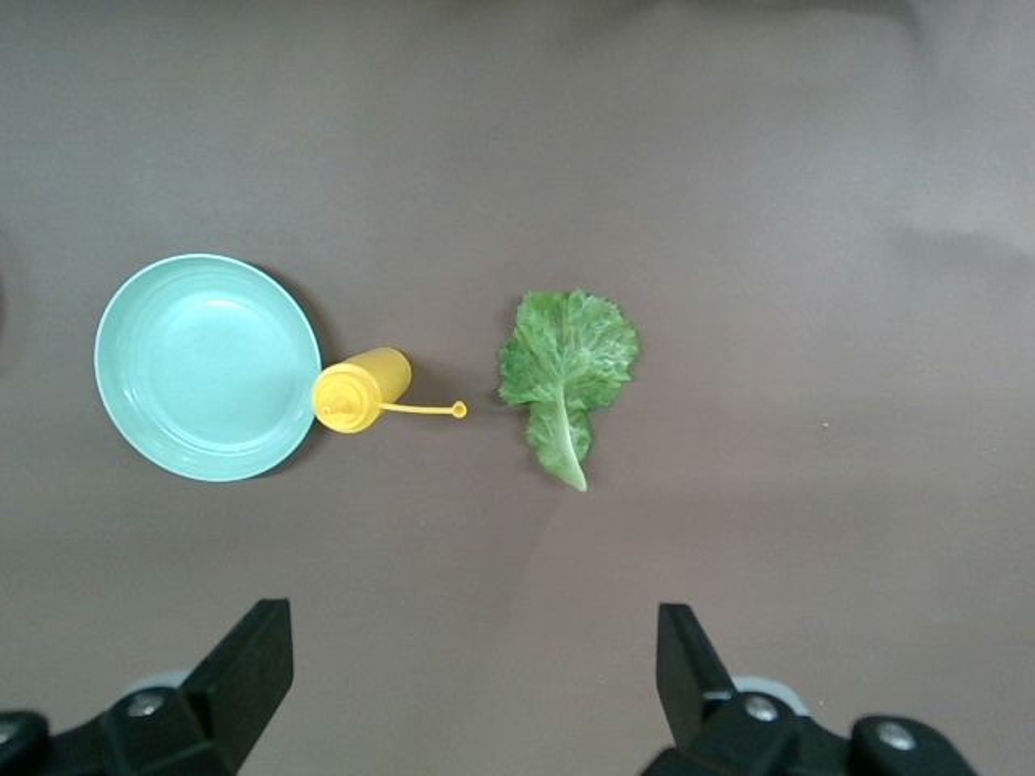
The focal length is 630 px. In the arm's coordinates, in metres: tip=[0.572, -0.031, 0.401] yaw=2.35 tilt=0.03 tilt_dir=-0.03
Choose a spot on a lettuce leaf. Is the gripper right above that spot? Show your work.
Lettuce leaf: pixel (565, 372)
Where the gripper would land: (514, 398)
Error right in the image ≈ 0.044 m
Error up in the image ≈ 0.023 m
Image right, in the arm's axes = (cos(yaw), sin(yaw)) = (cos(2.35), sin(2.35)) = (-0.703, 0.711)
Image up, in the arm's axes = (-sin(yaw), cos(yaw)) = (-0.711, -0.703)
Move = error right × image right + error up × image up = 0.044 × (-0.703, 0.711) + 0.023 × (-0.711, -0.703) = (-0.047, 0.015) m
Goal = tip + move = (0.572, -0.031) + (-0.047, 0.015) = (0.525, -0.016) m
Length of the move = √((-0.047)² + 0.015²) = 0.049 m
Lined up (within 0.02 m)? 0.049 ≥ 0.02, so no
